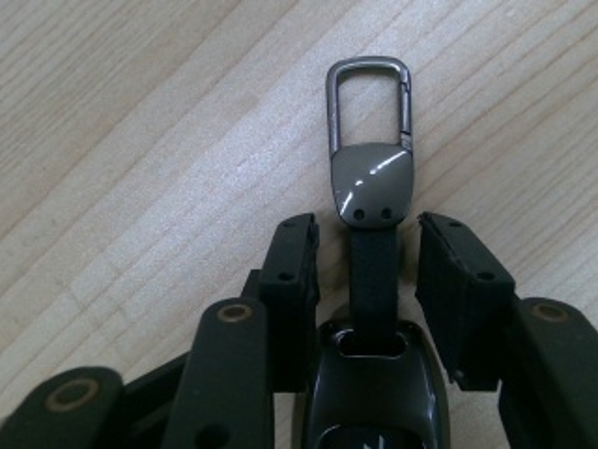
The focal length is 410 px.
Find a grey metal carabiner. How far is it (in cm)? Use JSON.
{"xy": [372, 171], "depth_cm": 8.6}
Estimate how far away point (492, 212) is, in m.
0.108
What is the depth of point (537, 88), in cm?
10.3
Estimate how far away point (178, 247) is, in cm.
11.3
